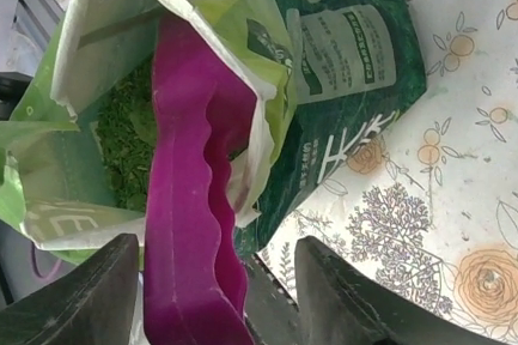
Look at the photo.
**Quick one: lateral offset from the jaws to the purple scoop at (192, 200), in centimeters?**
Something like 0.6 centimeters to the left.

**Give the depth of the purple scoop at (192, 200) relative to the camera. (in centimeters)**
The depth is 13.5 centimeters.

